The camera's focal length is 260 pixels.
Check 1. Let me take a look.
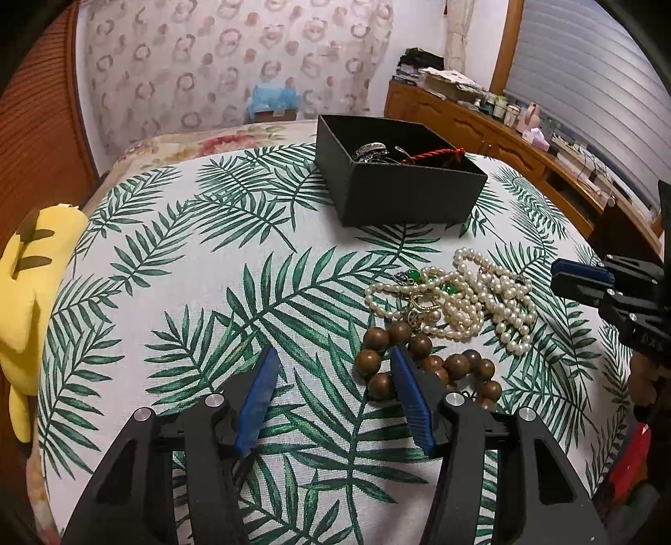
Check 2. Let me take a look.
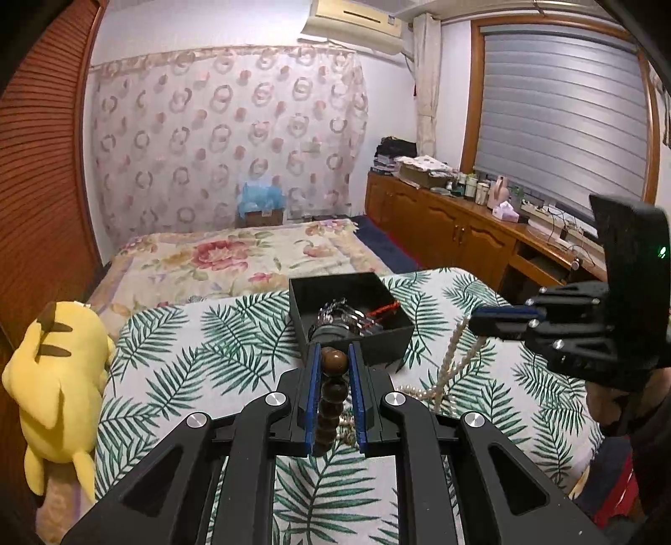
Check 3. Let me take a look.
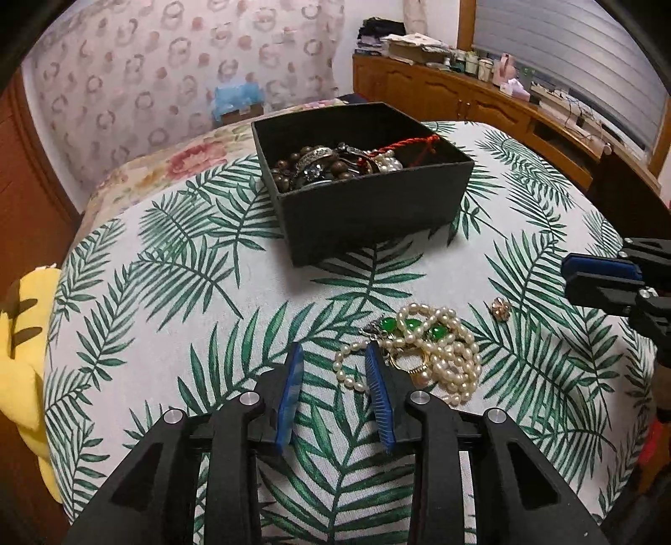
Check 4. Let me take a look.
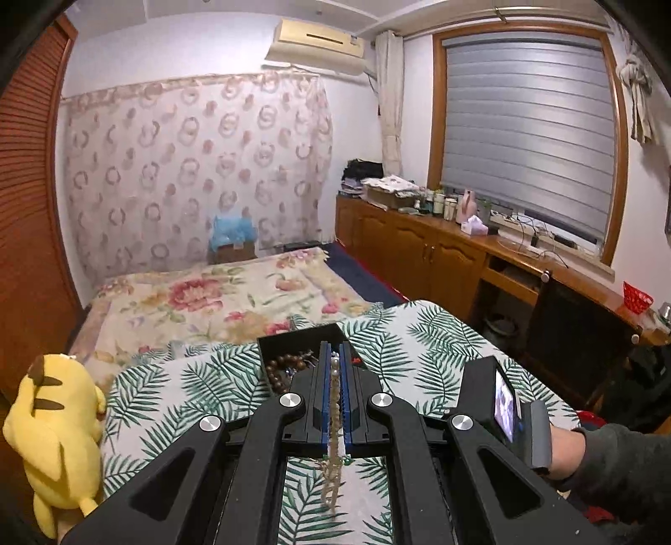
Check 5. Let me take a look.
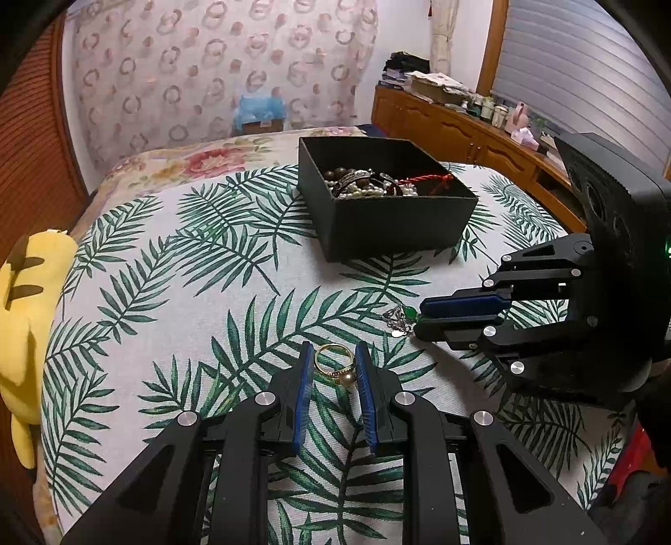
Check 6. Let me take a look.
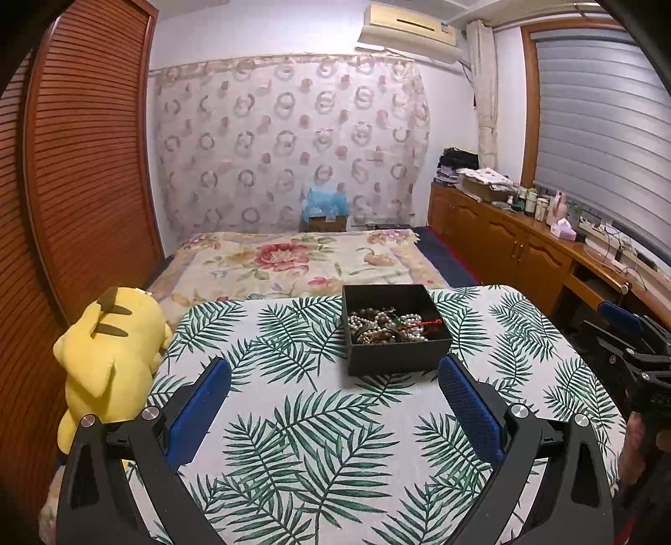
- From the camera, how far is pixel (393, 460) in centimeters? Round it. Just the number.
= 21
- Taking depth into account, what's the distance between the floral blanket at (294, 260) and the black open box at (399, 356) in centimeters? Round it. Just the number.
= 96
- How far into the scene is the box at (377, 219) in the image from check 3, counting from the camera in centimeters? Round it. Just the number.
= 15
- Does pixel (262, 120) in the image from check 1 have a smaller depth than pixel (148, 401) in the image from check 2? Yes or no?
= No.
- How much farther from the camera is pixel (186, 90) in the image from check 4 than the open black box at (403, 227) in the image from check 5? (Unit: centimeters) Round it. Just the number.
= 109
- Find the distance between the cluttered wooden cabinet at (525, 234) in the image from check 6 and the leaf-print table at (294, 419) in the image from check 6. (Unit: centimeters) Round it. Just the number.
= 157
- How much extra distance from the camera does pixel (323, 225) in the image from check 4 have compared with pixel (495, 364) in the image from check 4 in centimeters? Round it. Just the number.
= 221
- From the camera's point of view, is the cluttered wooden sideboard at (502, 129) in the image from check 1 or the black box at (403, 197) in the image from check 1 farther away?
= cluttered wooden sideboard
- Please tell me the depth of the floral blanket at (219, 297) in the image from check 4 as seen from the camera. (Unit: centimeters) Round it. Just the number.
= 107
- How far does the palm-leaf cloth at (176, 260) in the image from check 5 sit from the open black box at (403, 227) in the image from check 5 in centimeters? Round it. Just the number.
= 18
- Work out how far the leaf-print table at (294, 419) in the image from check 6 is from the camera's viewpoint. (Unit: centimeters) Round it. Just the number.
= 25
